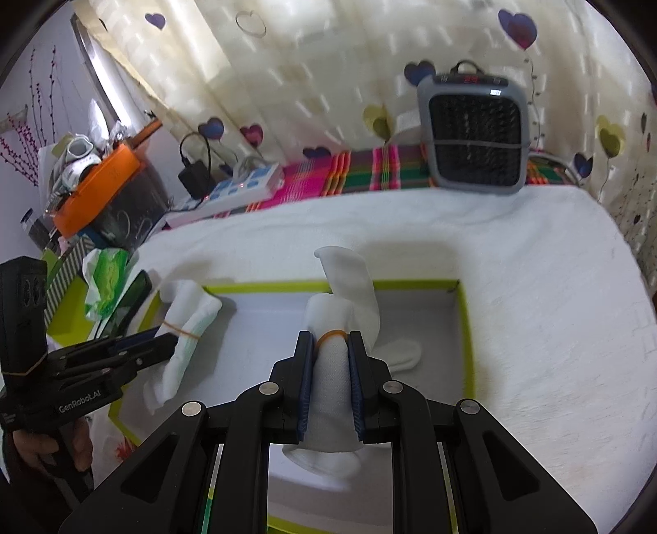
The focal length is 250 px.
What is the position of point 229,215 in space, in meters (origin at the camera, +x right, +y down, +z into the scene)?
(-0.154, -0.096, 0.370)

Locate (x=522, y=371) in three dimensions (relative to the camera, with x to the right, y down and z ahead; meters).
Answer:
(0.123, 0.060, 0.115)

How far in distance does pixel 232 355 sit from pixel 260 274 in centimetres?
8.7

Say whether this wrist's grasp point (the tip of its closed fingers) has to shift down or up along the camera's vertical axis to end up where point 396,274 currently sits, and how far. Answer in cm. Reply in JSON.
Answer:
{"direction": "up", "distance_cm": 3.7}

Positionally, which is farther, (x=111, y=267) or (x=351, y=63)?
(x=111, y=267)

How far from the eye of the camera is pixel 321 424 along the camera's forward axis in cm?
8.7

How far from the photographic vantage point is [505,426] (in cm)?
10.0

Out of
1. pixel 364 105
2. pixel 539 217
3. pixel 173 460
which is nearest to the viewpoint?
pixel 173 460

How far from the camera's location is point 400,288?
15.0 cm

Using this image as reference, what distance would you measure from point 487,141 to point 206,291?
0.302m

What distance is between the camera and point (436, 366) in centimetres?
13.8

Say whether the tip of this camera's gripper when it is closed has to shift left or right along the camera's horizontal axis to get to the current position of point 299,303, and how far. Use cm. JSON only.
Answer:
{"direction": "left", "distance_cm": 2.2}

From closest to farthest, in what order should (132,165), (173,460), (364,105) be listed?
1. (173,460)
2. (364,105)
3. (132,165)

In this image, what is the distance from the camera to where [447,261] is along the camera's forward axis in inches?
7.36

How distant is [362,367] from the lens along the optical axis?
0.089 metres

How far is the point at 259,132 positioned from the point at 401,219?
1.012 feet

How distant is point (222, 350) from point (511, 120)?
33.7cm

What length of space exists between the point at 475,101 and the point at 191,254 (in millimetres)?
383

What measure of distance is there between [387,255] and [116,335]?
361 millimetres

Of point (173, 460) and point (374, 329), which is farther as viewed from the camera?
point (374, 329)

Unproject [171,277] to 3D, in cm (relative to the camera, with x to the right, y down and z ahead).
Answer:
(-20.7, 0.3, 29.2)

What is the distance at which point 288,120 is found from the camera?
0.352 metres

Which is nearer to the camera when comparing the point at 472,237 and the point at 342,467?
the point at 342,467

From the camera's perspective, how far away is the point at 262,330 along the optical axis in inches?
7.67

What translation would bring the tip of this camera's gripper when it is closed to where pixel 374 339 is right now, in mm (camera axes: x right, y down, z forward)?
(27, 1, 14)

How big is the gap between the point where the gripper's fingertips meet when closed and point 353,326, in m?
0.018

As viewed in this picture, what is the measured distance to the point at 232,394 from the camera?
16.6 cm
